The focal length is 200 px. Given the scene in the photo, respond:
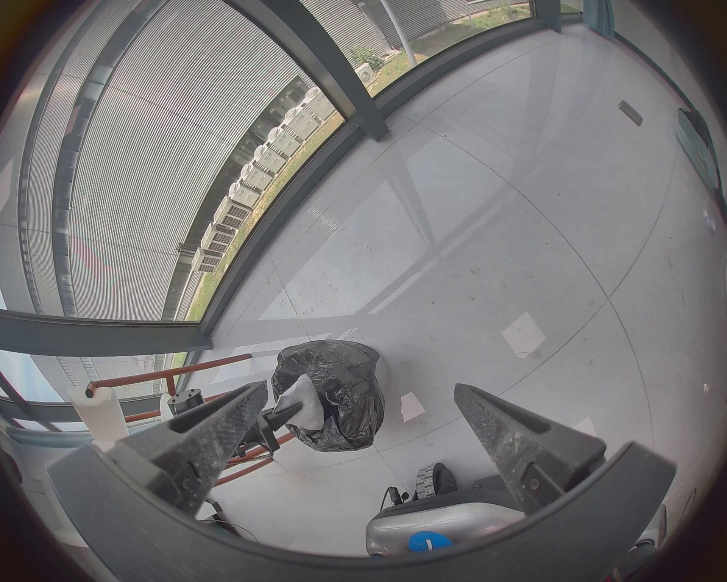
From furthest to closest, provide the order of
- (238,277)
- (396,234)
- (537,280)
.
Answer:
1. (238,277)
2. (396,234)
3. (537,280)

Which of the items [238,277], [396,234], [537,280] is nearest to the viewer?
[537,280]

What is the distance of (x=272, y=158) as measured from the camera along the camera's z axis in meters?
0.597

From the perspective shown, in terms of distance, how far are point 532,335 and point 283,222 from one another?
93.6 cm

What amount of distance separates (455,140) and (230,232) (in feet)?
3.024

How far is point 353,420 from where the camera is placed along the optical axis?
31.5 cm

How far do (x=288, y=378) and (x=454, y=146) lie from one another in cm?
77.8

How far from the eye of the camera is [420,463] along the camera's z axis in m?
0.465

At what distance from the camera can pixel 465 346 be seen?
455mm

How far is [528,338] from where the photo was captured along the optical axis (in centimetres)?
38.3

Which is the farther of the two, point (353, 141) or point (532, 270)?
point (353, 141)

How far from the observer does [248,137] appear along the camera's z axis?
487 mm

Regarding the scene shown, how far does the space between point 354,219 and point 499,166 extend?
1.541 feet

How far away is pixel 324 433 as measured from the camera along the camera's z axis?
0.321 metres

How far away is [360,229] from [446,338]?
0.412 meters

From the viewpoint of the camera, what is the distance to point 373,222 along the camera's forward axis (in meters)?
0.591

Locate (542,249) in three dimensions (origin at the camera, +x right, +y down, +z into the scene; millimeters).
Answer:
(443, -107, 376)

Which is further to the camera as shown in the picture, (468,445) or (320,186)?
(320,186)

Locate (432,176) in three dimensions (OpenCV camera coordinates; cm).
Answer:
(20.2, -34.4, 51.3)

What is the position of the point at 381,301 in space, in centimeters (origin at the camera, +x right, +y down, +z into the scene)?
(4.9, 2.4, 56.5)

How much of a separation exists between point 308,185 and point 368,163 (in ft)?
0.812

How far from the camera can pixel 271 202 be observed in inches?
28.99

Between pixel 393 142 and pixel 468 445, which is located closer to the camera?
pixel 468 445
